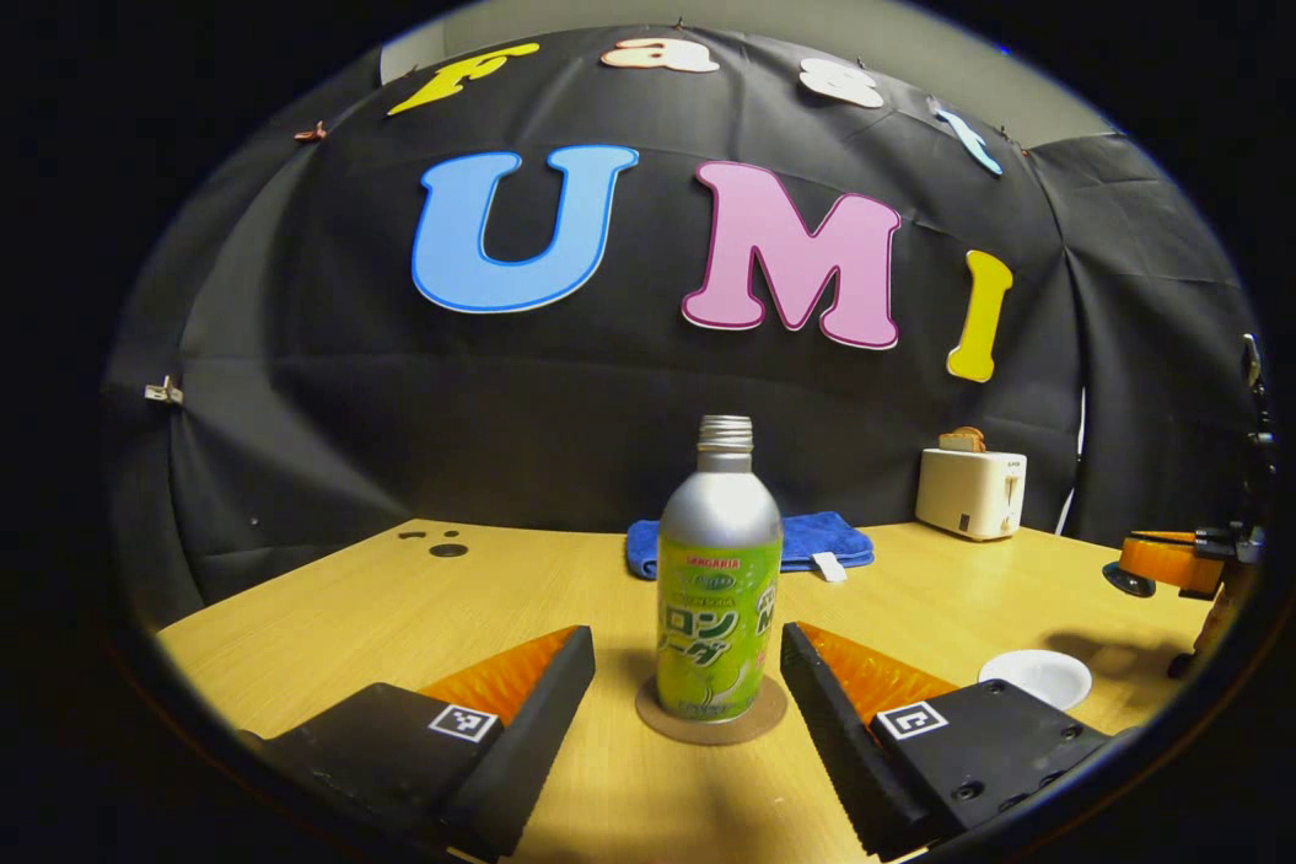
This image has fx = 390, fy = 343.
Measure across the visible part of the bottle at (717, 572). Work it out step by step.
Actual size ≈ 5.5 cm
Edge pixels: (656, 571), (779, 575)
Size in pixels = √((779 − 656)² + (575 − 571)²) = 123 px
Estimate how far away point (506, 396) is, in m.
0.436
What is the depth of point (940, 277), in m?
0.501
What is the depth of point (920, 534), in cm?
55.4
